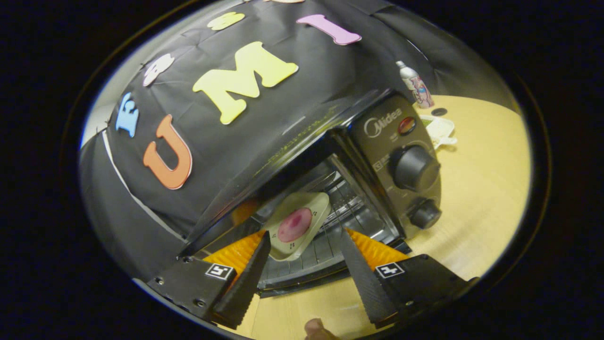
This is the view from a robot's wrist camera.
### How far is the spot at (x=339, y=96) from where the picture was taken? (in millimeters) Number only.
450

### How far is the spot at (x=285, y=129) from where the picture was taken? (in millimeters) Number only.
482

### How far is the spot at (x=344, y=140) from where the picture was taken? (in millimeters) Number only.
84

